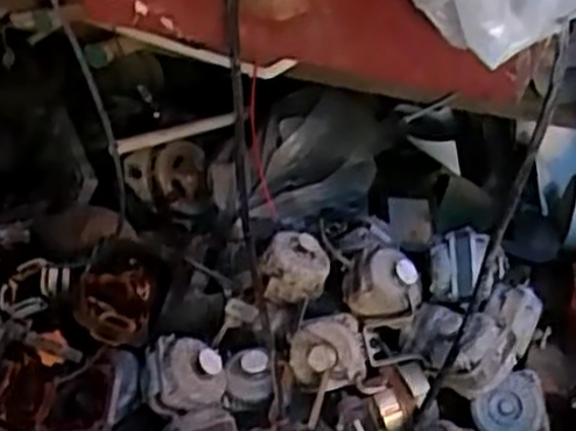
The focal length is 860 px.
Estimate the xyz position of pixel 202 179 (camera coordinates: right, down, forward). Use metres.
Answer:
(-0.121, -0.050, 1.239)

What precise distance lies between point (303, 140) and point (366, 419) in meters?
0.44

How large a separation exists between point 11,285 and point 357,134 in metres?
0.52

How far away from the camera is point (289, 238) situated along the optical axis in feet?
3.45

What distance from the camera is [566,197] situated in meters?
1.10

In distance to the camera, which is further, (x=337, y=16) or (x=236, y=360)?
(x=236, y=360)

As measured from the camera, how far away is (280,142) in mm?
1232

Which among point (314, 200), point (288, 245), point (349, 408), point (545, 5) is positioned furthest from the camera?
point (314, 200)

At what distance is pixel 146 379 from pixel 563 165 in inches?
23.75

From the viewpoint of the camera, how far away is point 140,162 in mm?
1222

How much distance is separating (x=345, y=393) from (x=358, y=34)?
0.53 m

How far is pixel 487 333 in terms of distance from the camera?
0.93 m

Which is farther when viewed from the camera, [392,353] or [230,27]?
[392,353]

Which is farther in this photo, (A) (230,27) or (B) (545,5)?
(A) (230,27)

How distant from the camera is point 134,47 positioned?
102.1 centimetres

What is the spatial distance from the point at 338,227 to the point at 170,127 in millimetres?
351

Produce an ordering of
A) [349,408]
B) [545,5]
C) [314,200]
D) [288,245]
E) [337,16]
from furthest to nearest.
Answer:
[314,200], [288,245], [349,408], [337,16], [545,5]

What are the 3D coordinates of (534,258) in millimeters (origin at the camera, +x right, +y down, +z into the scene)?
(318, 55, 1094)

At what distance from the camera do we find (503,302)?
0.98 m

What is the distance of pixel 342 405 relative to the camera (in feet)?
3.12

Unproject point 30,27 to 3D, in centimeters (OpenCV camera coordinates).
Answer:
(-30.9, -22.7, 107.4)

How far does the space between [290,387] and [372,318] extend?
0.12 meters

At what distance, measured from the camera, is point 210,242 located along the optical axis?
1.15 m
